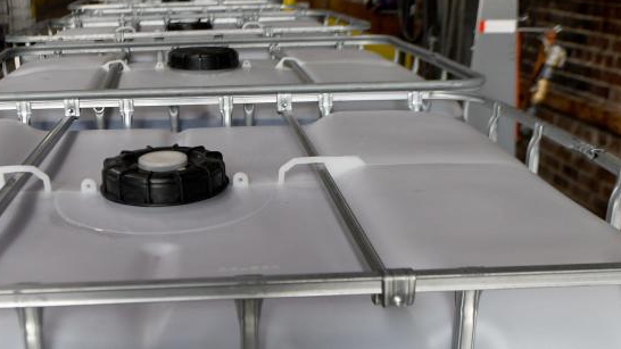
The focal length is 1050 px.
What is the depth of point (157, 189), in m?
1.452
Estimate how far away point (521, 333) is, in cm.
126.5
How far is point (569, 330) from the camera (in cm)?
127.0
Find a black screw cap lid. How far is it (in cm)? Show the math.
Position in the image: (163, 176)
Opposite edges: (104, 180), (224, 173)
Apparent span = √((224 - 104)² + (180 - 173)²) = 120 px
Actual span ≈ 17.0 cm
Depth = focal length · actual span / apparent span = 1050 · 17.0 / 120 = 148.8 cm
